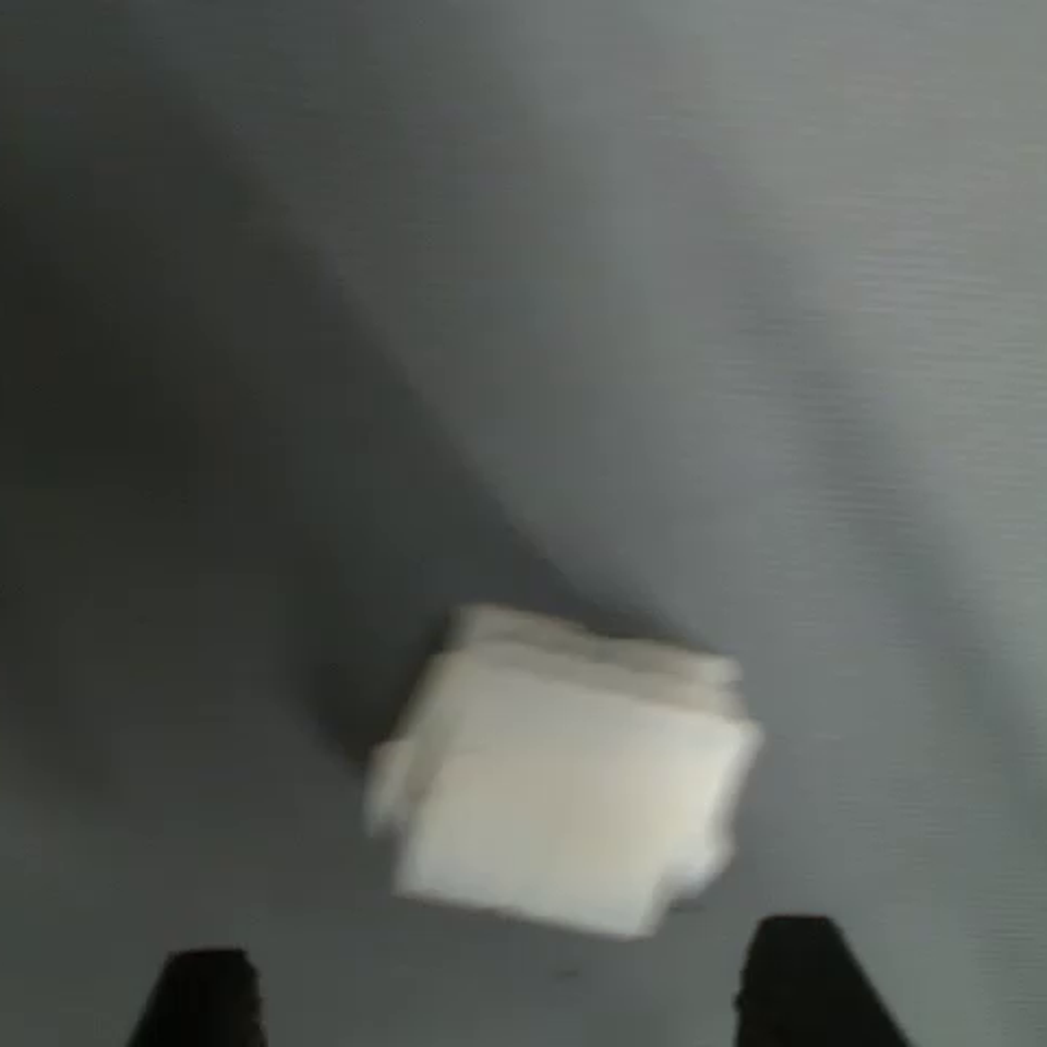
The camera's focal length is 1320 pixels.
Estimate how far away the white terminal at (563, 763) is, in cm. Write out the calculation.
Real size ≈ 2.6 cm
Edges: (530, 918), (592, 635)
Size in pixels = √((592 − 530)² + (918 − 635)²) = 290 px
Distance = focal length × real size ÷ size in pixels = 1320 × 2.6 ÷ 290 = 11.8 cm
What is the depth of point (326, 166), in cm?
10.0
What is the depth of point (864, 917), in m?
0.14
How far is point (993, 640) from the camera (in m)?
0.12
